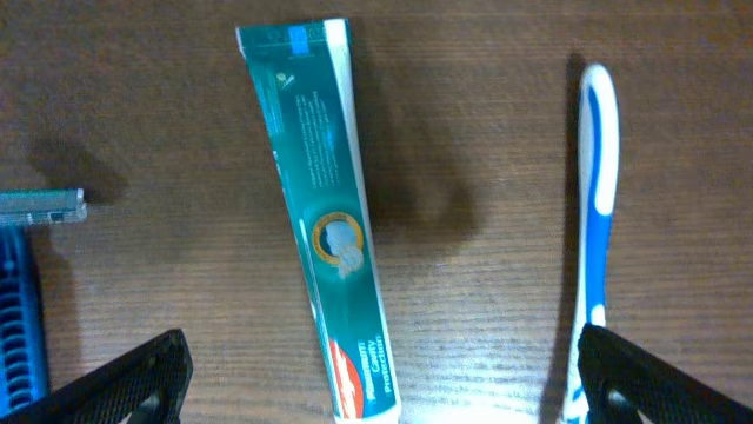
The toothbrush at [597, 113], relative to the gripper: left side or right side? right
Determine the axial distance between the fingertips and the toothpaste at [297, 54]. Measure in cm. roughly 6cm
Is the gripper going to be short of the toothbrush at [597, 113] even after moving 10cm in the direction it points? no
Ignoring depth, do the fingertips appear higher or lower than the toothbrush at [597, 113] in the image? lower
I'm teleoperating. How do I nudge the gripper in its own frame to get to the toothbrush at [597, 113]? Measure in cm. 7cm to the right, 5cm up and 6cm forward
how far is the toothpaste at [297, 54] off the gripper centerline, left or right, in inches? 1in to the left
